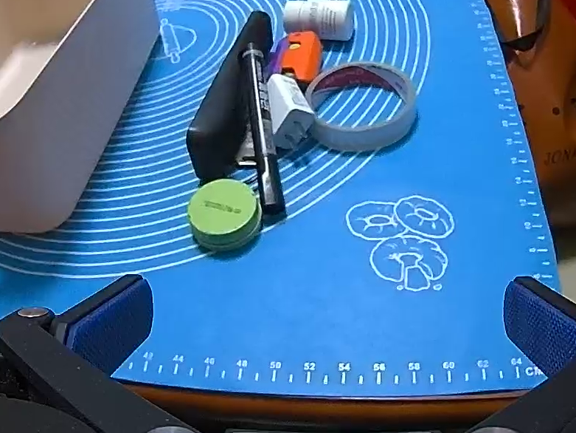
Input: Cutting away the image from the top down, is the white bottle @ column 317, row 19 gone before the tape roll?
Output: Yes
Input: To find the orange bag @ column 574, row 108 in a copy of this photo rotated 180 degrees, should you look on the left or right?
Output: Left
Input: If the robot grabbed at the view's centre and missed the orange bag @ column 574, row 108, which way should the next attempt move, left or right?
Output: Right
